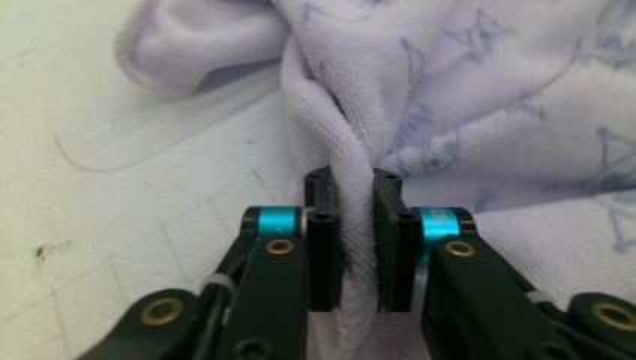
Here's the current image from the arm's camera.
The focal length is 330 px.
Question: Which is further off, point 123,270 or point 462,246?
Answer: point 123,270

Question: depth from camera for the towel at 486,96
Round it.
Answer: roughly 5 inches

Question: What distance is point 318,123 from the camera at? Round it.
Answer: roughly 4 inches

Question: Compare the depth of point 15,68 and point 95,297; which is closer to the camera?
Answer: point 95,297

